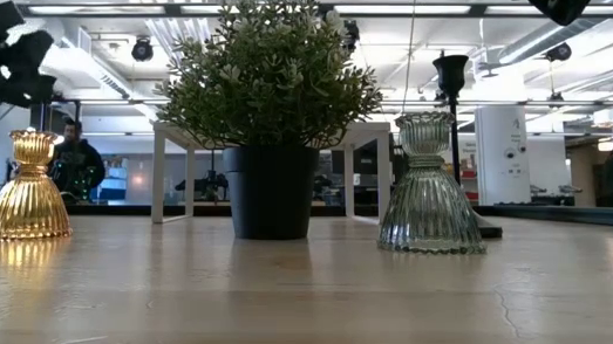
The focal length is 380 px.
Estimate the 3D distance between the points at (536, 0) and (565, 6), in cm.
3.3
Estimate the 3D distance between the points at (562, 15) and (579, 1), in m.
0.034
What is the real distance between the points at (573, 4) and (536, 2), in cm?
4.1
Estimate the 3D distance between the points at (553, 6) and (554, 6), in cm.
0.1
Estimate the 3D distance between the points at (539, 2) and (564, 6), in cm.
2.7
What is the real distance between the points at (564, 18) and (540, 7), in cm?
3.4
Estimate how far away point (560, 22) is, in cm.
47.5
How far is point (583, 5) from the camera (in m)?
0.447
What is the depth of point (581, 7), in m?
0.450
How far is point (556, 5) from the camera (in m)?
0.476
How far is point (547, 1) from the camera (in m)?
0.488
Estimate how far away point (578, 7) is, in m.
0.446
